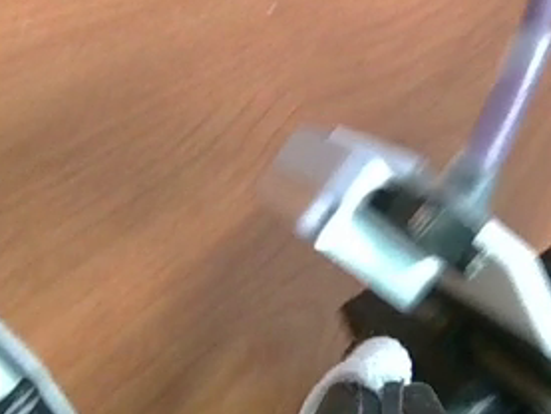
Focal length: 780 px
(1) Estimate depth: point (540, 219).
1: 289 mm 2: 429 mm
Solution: 2
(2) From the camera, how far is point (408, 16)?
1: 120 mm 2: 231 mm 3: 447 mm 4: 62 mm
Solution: 3
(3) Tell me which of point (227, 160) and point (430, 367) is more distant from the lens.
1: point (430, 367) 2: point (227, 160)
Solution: 2
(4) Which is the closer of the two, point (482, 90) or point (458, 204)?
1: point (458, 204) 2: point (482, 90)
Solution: 1
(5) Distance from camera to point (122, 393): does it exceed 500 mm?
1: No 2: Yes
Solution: 1
